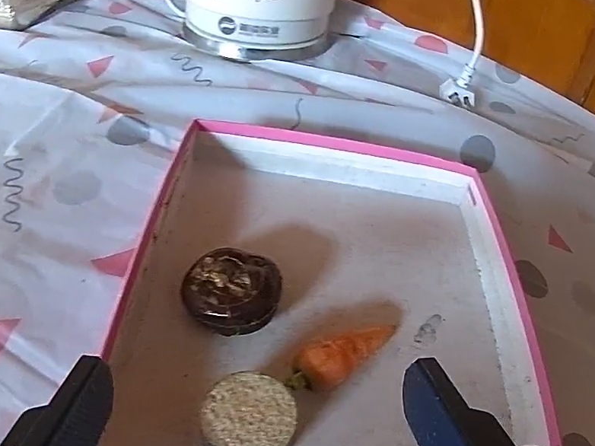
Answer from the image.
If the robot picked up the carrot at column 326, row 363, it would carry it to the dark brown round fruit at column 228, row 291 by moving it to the left in the frame.
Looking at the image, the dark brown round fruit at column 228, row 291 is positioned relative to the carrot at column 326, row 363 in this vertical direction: up.
